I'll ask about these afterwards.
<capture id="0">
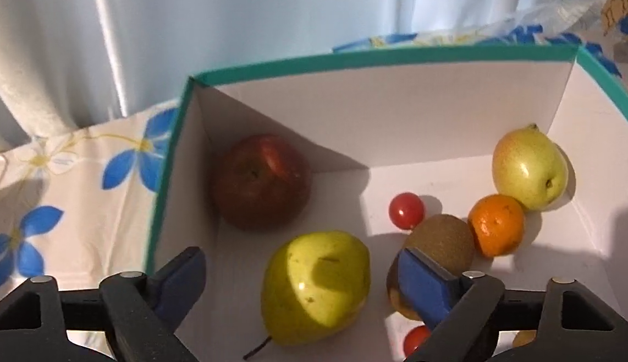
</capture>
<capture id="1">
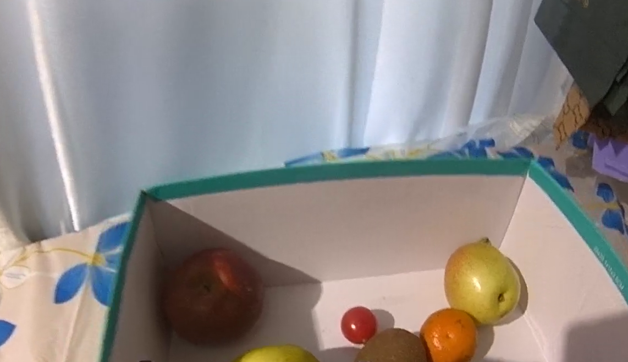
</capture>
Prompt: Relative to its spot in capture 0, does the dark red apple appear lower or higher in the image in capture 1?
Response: lower

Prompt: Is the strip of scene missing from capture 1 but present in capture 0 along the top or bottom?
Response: bottom

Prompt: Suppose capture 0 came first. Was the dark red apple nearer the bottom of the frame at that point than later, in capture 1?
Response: no

